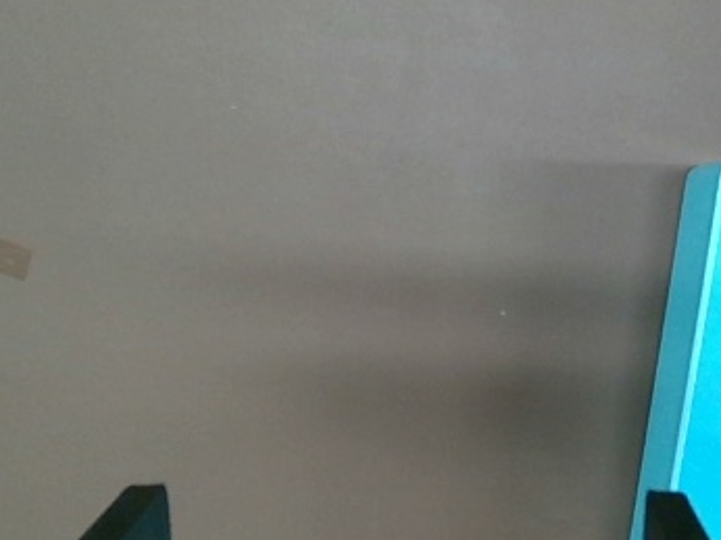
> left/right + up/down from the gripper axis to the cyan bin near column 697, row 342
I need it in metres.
Right: 0.151 metres, then down: 0.052 metres.
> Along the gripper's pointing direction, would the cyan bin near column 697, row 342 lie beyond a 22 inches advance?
No.
